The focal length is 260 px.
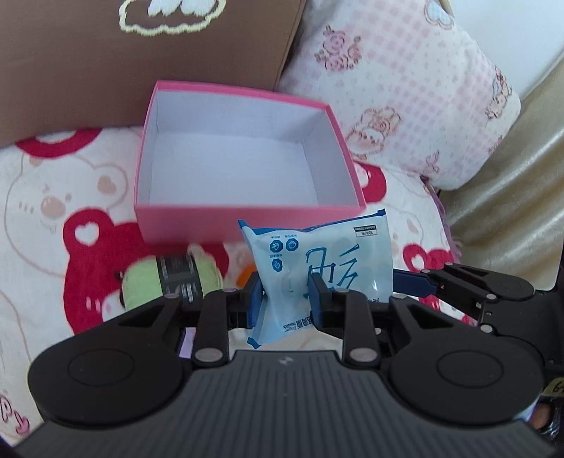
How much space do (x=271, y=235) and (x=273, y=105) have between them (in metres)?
0.316

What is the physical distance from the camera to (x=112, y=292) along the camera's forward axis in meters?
0.271

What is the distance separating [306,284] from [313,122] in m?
0.366

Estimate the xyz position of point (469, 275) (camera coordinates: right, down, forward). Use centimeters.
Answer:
(14.1, 4.4, 16.0)

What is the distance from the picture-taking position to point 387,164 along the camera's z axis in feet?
1.877

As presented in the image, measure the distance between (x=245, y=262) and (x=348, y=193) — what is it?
179mm

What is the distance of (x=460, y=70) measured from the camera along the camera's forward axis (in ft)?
1.231

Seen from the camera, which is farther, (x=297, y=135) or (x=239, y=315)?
(x=297, y=135)

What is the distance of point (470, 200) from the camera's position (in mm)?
766

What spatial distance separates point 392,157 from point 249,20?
42.3 centimetres

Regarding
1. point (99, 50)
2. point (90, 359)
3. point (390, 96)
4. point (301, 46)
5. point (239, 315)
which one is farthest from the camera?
point (390, 96)

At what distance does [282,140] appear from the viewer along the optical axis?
48.6 cm

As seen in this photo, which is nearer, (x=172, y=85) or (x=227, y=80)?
(x=172, y=85)

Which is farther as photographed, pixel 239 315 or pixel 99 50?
pixel 99 50

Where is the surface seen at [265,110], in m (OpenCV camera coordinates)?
(-0.031, -0.176, 0.406)

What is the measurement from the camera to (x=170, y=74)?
0.313 metres

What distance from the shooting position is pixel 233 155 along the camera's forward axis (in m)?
0.431

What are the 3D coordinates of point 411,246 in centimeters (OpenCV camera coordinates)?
(26.2, 5.9, 49.5)

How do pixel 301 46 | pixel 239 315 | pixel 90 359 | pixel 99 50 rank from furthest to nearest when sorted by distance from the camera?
pixel 301 46
pixel 99 50
pixel 239 315
pixel 90 359

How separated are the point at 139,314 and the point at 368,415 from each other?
0.254 feet

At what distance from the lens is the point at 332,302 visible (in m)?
0.107

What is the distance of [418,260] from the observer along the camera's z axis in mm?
483

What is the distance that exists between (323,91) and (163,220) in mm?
331
